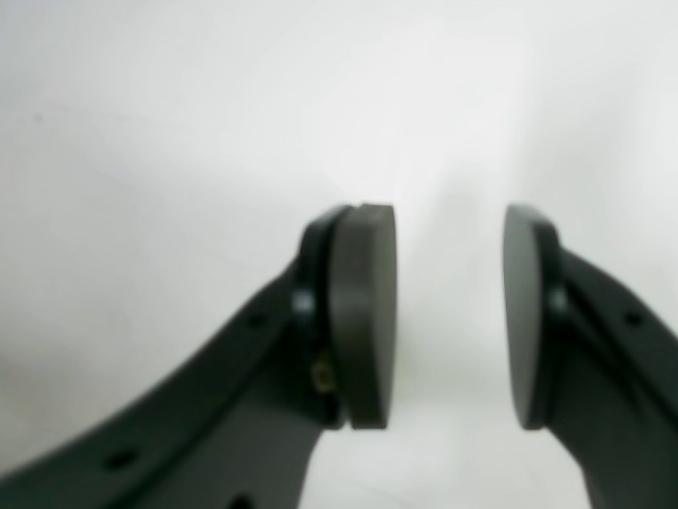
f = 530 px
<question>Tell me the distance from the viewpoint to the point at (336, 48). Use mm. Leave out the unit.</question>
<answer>263</answer>
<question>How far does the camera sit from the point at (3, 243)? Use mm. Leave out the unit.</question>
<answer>273</answer>
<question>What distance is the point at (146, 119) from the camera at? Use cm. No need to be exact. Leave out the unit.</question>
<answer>28</answer>
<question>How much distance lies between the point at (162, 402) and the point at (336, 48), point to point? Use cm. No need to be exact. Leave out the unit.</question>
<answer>23</answer>
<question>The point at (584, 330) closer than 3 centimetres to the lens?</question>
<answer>No</answer>
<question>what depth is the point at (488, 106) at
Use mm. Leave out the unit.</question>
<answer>232</answer>
